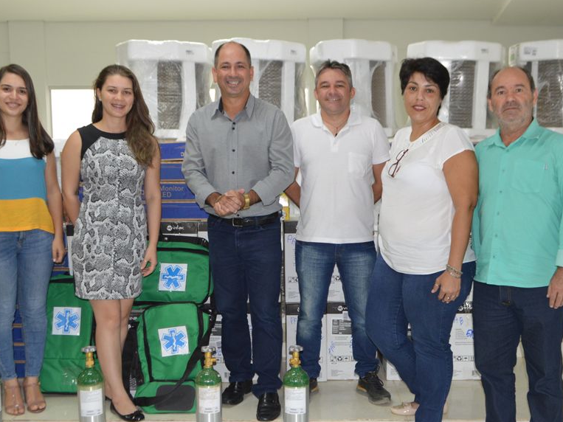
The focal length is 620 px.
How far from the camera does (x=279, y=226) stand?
2.73 metres

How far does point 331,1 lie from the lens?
8644 millimetres

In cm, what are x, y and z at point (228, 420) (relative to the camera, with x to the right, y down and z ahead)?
(-24, 94, 274)

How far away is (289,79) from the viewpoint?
3565mm

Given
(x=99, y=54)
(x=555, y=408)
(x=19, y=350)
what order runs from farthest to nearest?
(x=99, y=54)
(x=19, y=350)
(x=555, y=408)

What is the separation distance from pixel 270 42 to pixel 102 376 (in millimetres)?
2024

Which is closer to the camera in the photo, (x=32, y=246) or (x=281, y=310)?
(x=32, y=246)

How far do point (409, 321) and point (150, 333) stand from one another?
123cm

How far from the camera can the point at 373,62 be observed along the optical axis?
140 inches

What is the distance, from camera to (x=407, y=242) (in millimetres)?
2330

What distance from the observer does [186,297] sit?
3050 millimetres

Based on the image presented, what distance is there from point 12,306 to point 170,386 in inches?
31.1

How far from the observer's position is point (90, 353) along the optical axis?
2461mm

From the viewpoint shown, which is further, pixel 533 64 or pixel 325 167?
pixel 533 64

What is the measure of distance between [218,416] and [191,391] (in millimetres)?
433

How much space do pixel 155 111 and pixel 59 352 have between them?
140 centimetres

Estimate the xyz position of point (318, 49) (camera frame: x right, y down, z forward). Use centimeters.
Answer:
(21, -94, 362)

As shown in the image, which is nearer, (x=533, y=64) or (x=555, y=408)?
(x=555, y=408)

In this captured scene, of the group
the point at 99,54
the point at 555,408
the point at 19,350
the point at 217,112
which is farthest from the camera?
the point at 99,54

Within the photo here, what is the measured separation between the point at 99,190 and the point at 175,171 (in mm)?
686

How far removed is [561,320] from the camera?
2.20 m

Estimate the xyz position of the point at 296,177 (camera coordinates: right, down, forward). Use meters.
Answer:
(0.07, -0.16, 2.96)

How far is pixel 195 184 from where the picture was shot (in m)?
2.64
